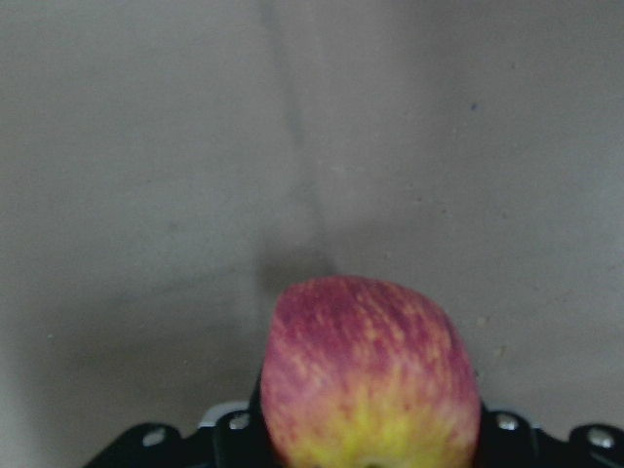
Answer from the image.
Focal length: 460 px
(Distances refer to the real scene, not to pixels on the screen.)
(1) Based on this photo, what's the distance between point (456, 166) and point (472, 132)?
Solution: They're about 1.3 cm apart.
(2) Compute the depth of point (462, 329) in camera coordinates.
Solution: Estimated at 17.0 cm.
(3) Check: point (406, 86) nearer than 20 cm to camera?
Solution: Yes.
